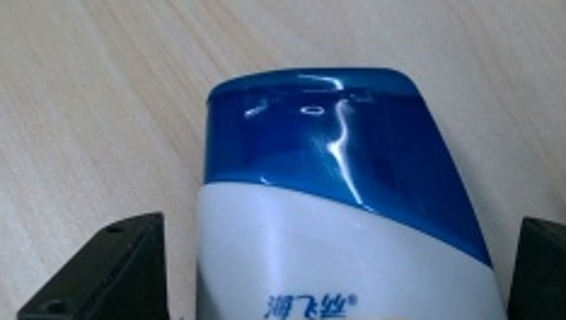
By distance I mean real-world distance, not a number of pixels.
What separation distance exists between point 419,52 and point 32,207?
0.335ft

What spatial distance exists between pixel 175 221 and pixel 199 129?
24 millimetres

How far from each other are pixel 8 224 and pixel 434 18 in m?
0.117

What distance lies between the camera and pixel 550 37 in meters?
0.132

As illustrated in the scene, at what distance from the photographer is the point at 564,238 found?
0.081 m

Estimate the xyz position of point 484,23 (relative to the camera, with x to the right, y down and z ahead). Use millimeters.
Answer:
(50, -34, 134)

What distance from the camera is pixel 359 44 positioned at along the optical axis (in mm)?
135

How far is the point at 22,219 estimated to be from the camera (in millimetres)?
127

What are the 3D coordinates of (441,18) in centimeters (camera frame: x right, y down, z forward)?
(4.0, -3.5, 13.5)

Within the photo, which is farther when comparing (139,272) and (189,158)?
(189,158)

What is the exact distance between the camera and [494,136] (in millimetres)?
124

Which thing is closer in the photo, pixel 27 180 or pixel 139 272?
pixel 139 272

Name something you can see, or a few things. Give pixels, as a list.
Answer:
- shampoo bottle (356,318)

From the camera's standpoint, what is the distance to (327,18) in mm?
138

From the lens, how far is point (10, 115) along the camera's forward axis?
0.446 feet

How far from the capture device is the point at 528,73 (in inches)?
5.07

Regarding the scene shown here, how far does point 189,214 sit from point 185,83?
3.4 cm

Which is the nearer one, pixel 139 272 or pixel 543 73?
pixel 139 272
